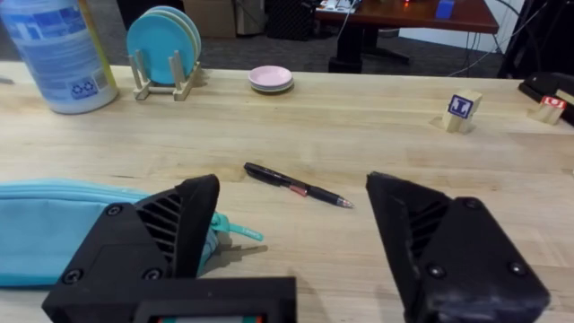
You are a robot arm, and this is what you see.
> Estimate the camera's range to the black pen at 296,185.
39.3 cm
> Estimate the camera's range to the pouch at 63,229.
26.8 cm
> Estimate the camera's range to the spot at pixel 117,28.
333.7 cm
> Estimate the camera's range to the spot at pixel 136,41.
54.9 cm
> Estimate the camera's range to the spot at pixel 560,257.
32.4 cm
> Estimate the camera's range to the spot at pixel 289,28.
307.7 cm
